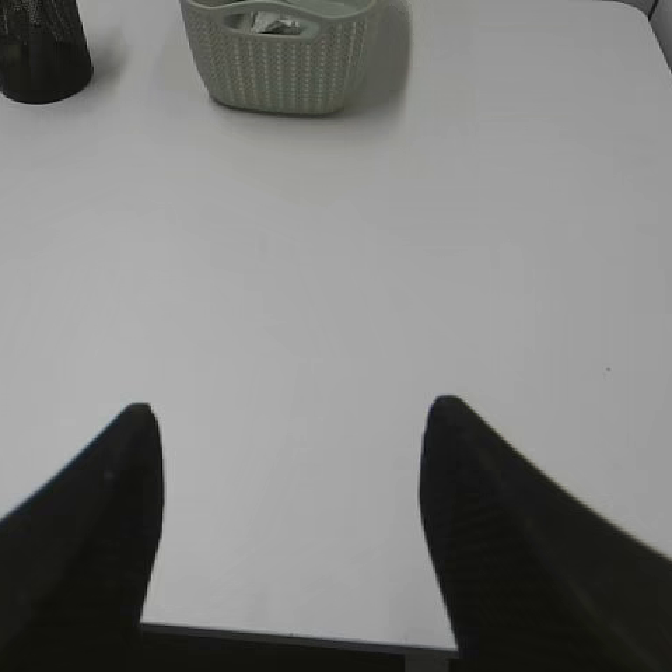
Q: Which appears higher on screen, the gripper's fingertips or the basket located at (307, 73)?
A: the basket located at (307, 73)
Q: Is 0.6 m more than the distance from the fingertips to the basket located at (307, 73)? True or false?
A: true
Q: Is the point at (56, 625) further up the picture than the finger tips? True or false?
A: false
